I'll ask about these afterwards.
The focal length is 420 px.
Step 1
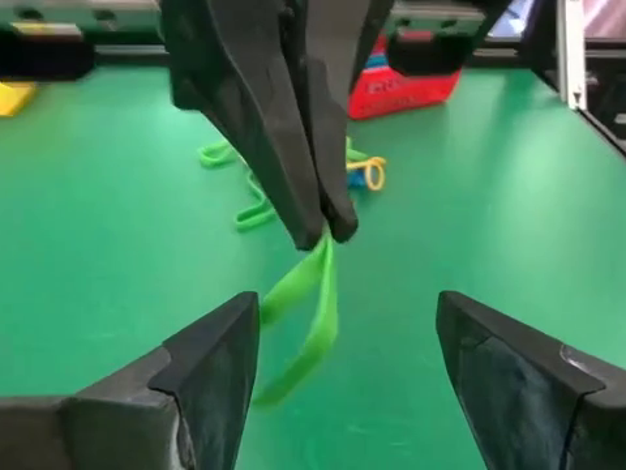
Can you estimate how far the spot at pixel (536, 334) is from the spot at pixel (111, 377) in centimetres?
7.4 cm
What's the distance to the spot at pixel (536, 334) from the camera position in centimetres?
7.9 cm
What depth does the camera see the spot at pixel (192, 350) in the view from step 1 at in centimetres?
7.2 cm
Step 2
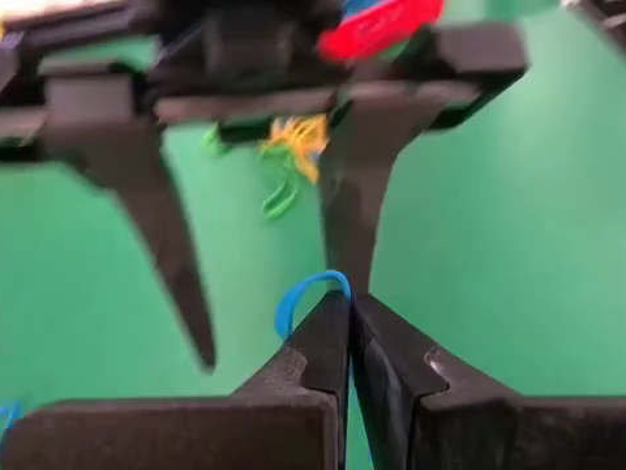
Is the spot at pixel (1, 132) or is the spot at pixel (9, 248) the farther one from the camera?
The spot at pixel (9, 248)
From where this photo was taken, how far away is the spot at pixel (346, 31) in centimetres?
38.7 cm
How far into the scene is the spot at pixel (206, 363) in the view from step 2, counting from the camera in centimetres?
12.8 cm
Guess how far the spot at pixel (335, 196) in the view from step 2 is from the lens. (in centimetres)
13.9 cm
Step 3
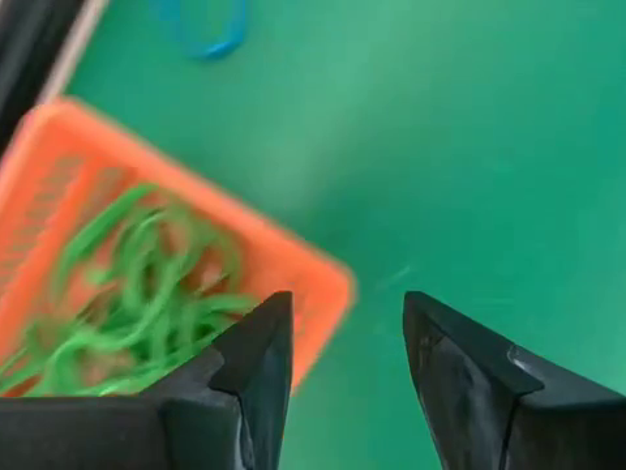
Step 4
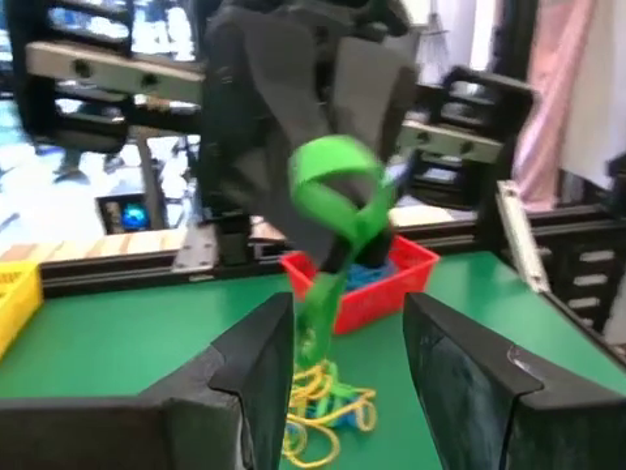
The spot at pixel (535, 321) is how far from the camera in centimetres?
46.3 cm
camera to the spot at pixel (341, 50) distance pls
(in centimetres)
13.1 cm
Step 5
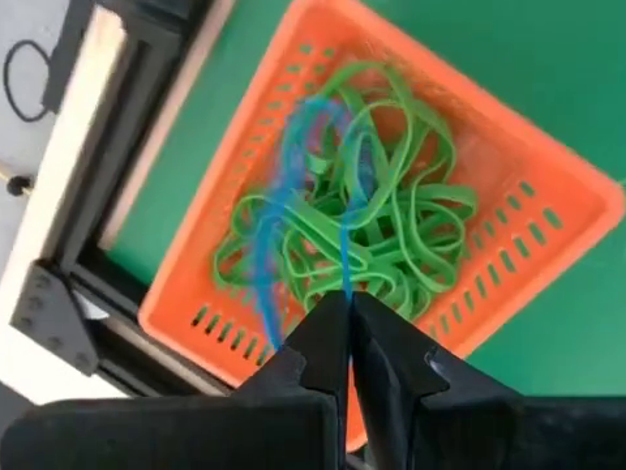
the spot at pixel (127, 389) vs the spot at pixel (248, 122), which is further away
The spot at pixel (127, 389)
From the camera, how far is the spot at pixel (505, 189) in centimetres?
17.2 cm
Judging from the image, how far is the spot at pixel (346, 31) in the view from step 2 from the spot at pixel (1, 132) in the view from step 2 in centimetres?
32.8 cm
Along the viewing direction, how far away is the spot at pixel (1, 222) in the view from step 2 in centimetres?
35.3 cm
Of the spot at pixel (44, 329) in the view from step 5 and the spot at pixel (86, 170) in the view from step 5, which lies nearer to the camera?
The spot at pixel (86, 170) in the view from step 5
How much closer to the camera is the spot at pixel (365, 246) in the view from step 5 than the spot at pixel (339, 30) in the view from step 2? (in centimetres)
20.9 cm
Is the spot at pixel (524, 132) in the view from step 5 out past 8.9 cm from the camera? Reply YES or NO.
YES
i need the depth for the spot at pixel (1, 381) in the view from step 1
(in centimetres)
22.3 cm
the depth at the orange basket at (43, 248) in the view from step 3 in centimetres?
16.1 cm
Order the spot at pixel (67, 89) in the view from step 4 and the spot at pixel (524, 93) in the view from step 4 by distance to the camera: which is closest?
The spot at pixel (67, 89) in the view from step 4
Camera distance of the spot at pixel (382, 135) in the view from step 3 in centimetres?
18.2 cm
